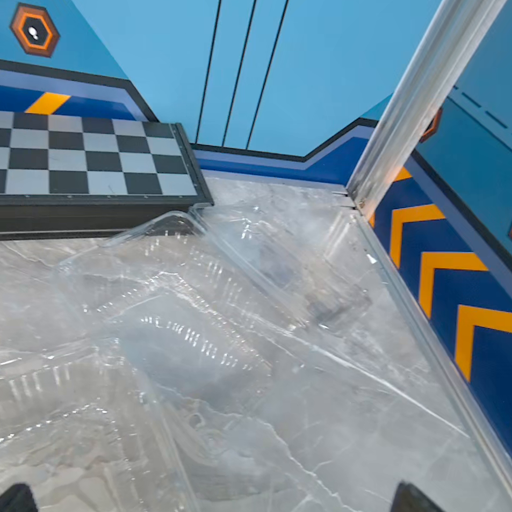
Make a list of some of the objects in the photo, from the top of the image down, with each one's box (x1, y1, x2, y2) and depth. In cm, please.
- clear plastic container: [192, 205, 370, 329], 39.3 cm
- clear plastic container: [56, 212, 297, 329], 37.8 cm
- clear plastic container: [107, 291, 275, 412], 30.9 cm

